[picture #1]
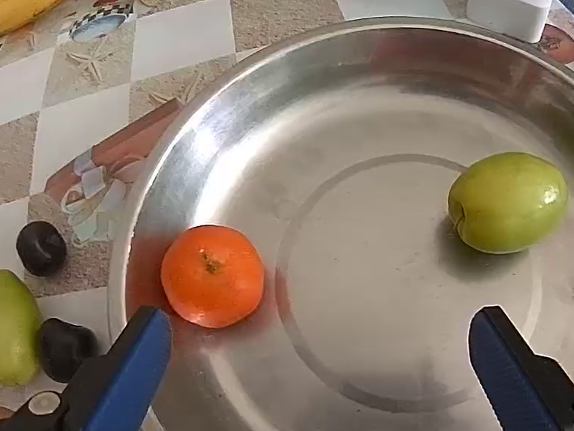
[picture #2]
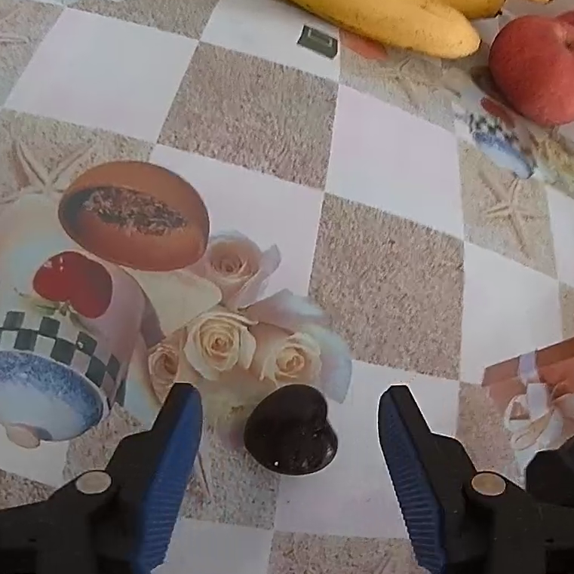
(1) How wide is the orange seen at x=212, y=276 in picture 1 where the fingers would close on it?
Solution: 4.0 cm
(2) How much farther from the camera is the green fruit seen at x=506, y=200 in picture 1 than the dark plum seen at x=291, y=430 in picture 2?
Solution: 3.0 cm
